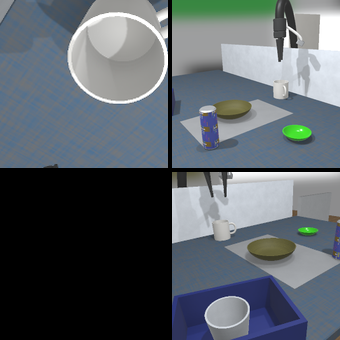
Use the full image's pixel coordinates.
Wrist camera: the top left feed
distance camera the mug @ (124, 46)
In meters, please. 0.301 m
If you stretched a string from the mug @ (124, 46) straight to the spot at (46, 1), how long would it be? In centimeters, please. 9.7 cm
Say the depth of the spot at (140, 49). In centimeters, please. 29.9 cm
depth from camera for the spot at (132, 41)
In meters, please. 0.296 m
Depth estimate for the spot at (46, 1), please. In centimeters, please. 29.6 cm
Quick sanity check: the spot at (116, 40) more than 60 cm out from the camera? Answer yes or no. No
